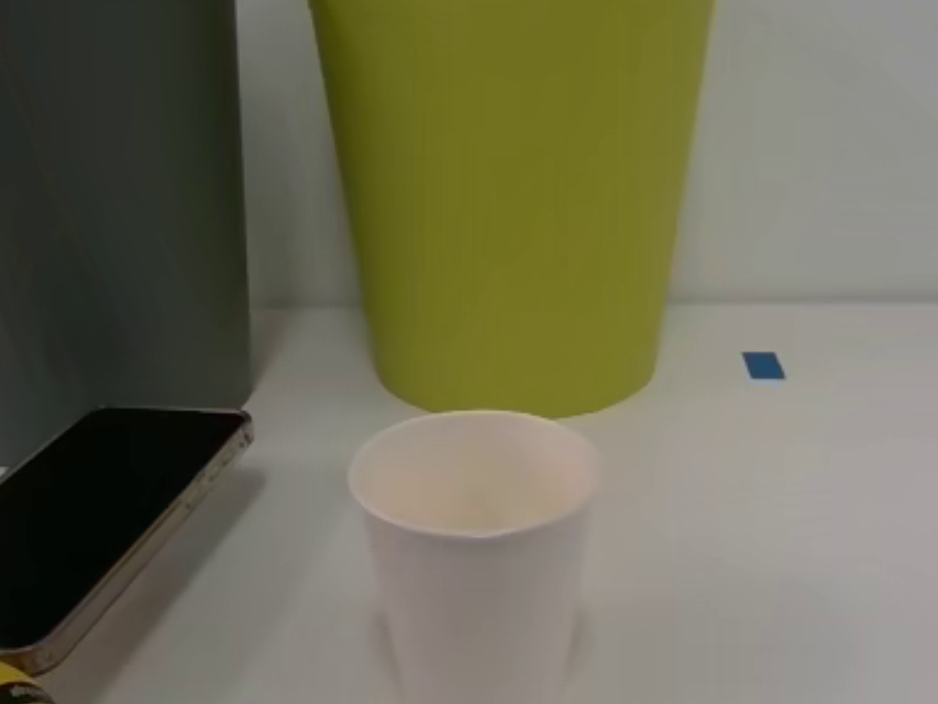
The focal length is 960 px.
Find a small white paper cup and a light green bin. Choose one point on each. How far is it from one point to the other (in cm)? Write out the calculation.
Small white paper cup: at (475, 548), depth ≈ 24.1 cm
Light green bin: at (511, 130), depth ≈ 40.0 cm
Gap across the image ≈ 16.2 cm
Depth gap = 40.0 − 24.1 = 15.9 cm
Straight-line distance = √(gap across the image² + depth gap²) = √(16.2² + 15.9²) = 22.7 cm
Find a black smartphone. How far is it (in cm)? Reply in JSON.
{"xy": [42, 553], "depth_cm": 31.0}
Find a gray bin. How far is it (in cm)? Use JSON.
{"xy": [67, 140], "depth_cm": 37.3}
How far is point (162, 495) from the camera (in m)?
0.343
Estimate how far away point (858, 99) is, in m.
0.556
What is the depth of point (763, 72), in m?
0.551
